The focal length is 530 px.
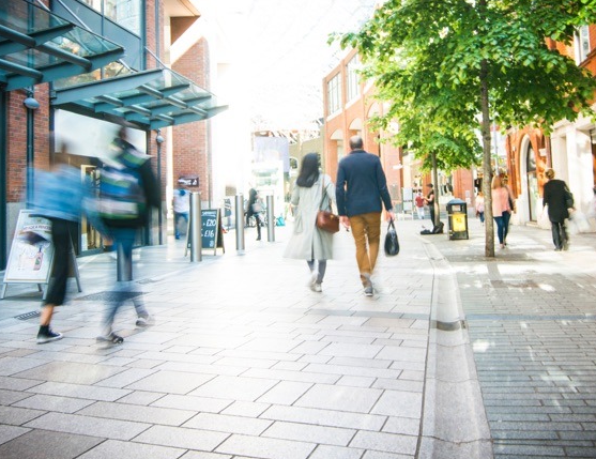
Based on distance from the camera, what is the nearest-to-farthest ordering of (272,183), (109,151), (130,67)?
(109,151) < (130,67) < (272,183)

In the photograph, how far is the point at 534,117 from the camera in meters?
11.3

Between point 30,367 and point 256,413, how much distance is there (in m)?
2.09

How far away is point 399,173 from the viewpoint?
1850 inches

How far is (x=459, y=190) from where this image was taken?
37738mm

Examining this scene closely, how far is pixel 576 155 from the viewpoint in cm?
1810

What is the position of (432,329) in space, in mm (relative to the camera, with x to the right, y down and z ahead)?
(1277, 940, 5008)

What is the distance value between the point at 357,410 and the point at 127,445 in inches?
48.2

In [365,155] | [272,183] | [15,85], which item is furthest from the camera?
[272,183]

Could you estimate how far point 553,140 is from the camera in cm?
1966

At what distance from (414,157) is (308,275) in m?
12.1

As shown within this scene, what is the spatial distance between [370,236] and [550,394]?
362 cm

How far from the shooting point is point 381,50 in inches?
408

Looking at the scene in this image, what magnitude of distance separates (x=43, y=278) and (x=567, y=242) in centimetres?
1043

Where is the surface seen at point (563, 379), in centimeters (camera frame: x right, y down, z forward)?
(176, 99, 347)

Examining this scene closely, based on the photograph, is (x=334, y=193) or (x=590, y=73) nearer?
(x=334, y=193)

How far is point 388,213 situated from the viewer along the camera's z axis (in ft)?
21.5

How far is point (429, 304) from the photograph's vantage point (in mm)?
6223

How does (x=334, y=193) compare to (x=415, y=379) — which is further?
(x=334, y=193)

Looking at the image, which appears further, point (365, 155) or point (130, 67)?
point (130, 67)

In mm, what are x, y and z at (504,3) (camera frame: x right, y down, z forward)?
(4203, -4593, 10619)

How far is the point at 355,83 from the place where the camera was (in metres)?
49.8

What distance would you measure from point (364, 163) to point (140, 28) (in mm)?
11910
